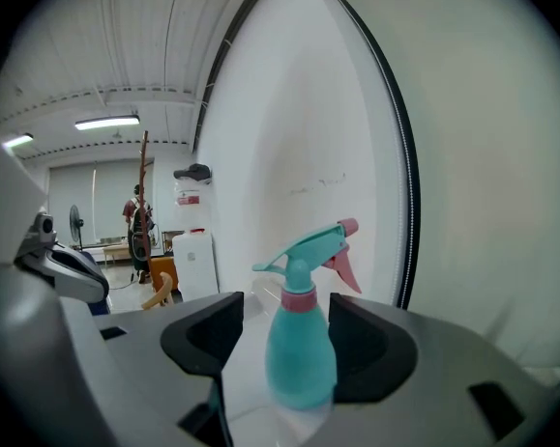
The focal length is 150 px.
distance point <380, 147> and point <346, 181>
A: 0.193 metres
B: 0.113 metres
C: 0.066 metres
C
From the camera, how far is point <169, 242>?
A: 2.770 metres
B: 5.047 metres
C: 1.521 metres
D: 9.194 metres
A
what is distance of point <352, 268> to the camera
A: 0.170 metres
B: 0.279 metres
A
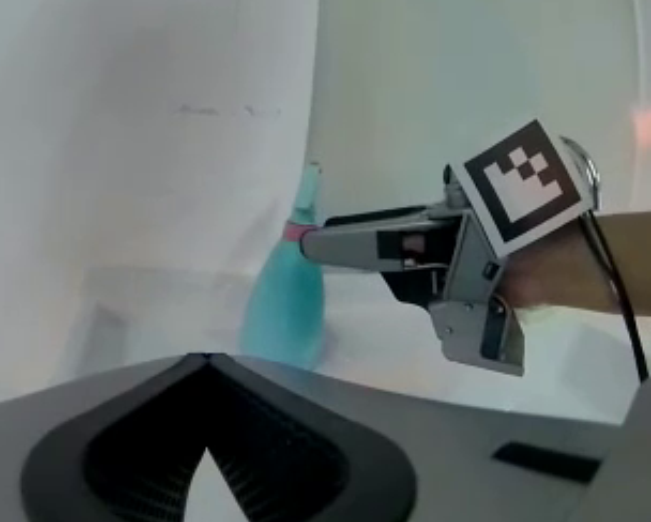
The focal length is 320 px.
distance point <210, 155> and point <480, 56>
A: 0.346 metres
B: 0.096 metres
C: 0.182 metres
D: 0.657 metres
D
From the camera, how far is point <210, 155>?
A: 0.151 metres
B: 1.554 metres
C: 0.329 metres
D: 0.715 metres
C
what is distance of point <300, 35> to the camera
A: 0.163 metres
B: 0.042 metres
C: 0.320 metres
D: 0.083 metres
C
